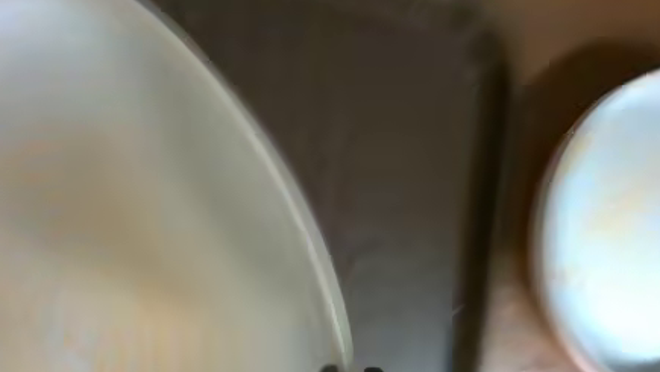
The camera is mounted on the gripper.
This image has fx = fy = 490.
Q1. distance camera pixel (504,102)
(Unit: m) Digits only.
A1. 0.259

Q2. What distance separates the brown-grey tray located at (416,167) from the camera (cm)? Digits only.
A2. 24.8

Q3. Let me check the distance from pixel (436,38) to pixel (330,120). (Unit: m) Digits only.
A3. 0.071

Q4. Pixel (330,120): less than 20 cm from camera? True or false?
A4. false

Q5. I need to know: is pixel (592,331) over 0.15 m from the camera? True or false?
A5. true

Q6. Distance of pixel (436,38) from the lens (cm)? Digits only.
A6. 25.2

